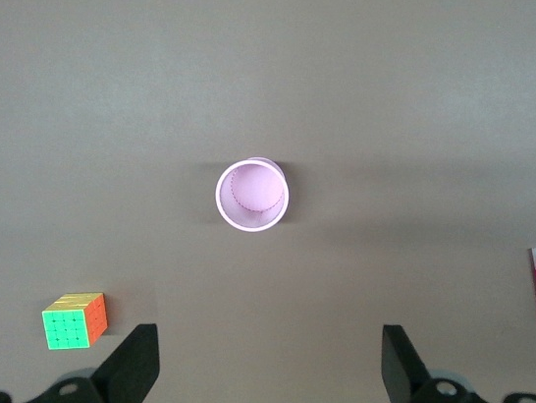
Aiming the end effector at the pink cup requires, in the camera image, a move up.
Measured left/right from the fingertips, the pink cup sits 2.1 inches left.
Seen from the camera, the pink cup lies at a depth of 21.8 inches.
